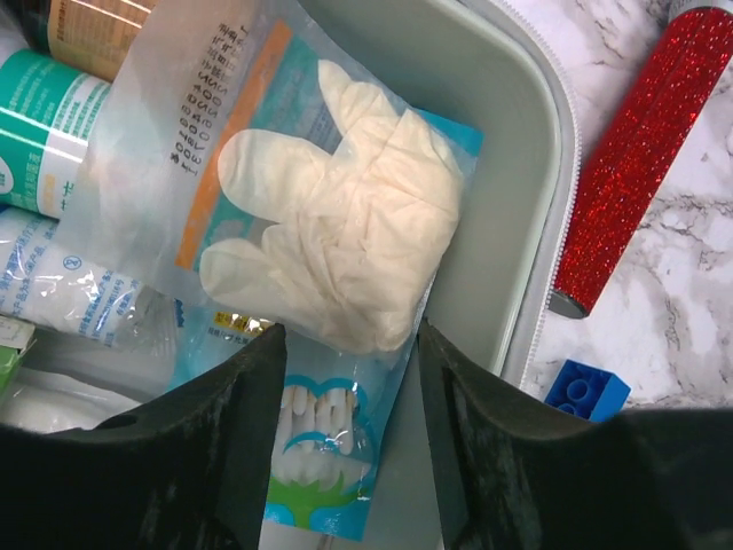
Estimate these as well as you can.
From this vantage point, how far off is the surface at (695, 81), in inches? 9.5 in
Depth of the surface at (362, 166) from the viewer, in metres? 0.136 m
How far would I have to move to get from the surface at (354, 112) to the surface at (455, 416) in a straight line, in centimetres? 9.6 cm
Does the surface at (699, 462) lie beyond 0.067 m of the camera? no
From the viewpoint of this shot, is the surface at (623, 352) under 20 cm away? no
